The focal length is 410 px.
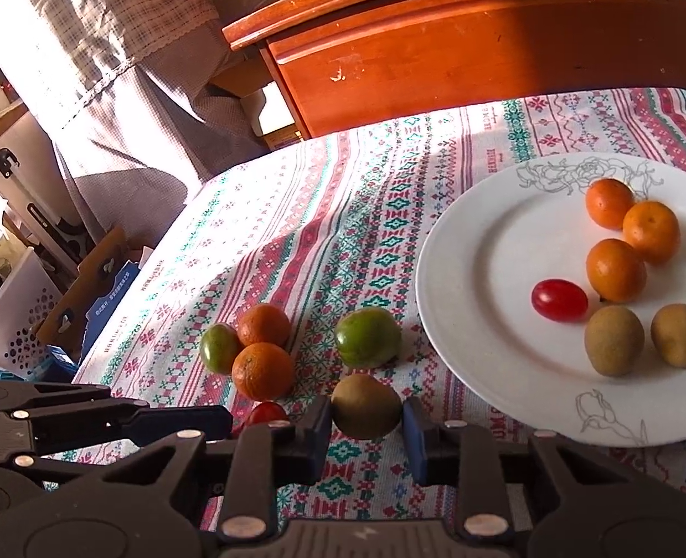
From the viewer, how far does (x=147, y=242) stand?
0.653 meters

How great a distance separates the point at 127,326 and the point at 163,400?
0.379 feet

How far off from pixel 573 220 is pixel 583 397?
11.9cm

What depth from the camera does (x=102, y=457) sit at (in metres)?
0.225

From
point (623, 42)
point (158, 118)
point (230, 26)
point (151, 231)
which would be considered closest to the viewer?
point (623, 42)

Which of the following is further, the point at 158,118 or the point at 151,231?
the point at 151,231

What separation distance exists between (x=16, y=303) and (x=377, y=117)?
659 millimetres

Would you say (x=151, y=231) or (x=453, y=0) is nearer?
(x=453, y=0)

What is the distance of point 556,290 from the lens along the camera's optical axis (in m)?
0.165

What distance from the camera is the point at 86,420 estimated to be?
14.9 centimetres

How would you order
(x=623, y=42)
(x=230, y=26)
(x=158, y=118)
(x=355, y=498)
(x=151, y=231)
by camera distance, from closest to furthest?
(x=355, y=498) < (x=623, y=42) < (x=230, y=26) < (x=158, y=118) < (x=151, y=231)

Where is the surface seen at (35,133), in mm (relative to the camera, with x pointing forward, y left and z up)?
(614, 613, 301)

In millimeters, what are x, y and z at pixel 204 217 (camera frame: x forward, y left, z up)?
(416, 146, 66)

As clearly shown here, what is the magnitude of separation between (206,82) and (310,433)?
1.966 feet

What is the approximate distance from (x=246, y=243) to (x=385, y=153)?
146mm

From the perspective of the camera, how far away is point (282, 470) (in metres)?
0.091

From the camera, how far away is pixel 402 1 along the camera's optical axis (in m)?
0.302

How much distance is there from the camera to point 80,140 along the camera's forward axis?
53.7 centimetres

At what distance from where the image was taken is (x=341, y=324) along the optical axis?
0.195 meters

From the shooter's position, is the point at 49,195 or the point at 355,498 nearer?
the point at 355,498

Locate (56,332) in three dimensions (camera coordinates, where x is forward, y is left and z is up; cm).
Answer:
(51.6, 44.0, -7.3)

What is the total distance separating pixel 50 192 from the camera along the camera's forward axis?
0.666m

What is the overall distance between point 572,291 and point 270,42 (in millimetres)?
366
